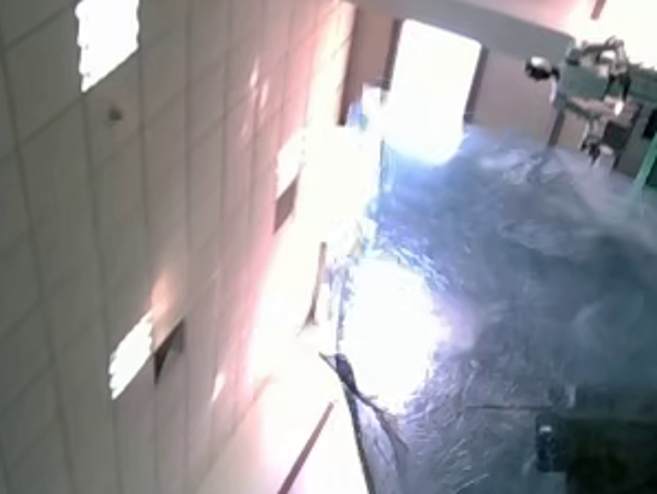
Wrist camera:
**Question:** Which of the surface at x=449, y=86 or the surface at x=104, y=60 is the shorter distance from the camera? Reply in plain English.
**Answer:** the surface at x=104, y=60

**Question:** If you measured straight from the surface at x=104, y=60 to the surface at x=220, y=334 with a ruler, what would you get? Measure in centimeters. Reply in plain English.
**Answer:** Close to 347 cm.

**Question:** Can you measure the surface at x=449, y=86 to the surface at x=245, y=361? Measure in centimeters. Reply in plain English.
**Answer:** That's roughly 331 cm.

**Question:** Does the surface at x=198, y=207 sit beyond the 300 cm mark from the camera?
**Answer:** Yes

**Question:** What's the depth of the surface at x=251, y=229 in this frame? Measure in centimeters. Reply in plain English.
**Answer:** The depth is 765 cm.

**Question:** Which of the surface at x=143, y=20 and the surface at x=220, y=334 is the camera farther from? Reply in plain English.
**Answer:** Looks like the surface at x=220, y=334.

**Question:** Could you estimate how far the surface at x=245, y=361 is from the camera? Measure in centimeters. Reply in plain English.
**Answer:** Maybe 856 cm.

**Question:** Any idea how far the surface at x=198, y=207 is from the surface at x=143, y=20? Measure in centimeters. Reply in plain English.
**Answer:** Somewhere around 184 cm.

